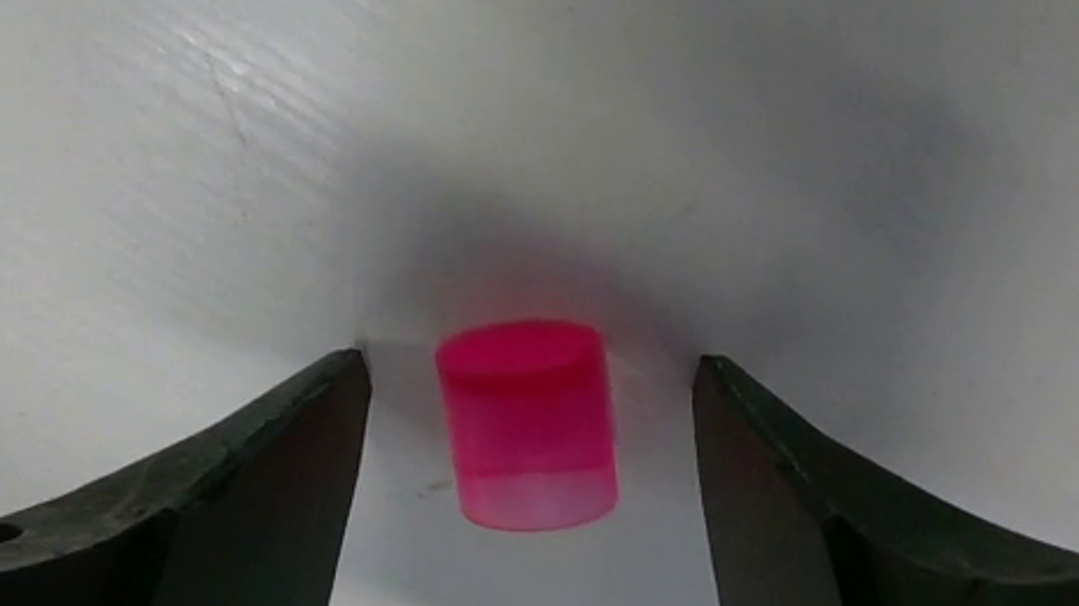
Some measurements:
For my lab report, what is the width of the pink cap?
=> 2.6 cm
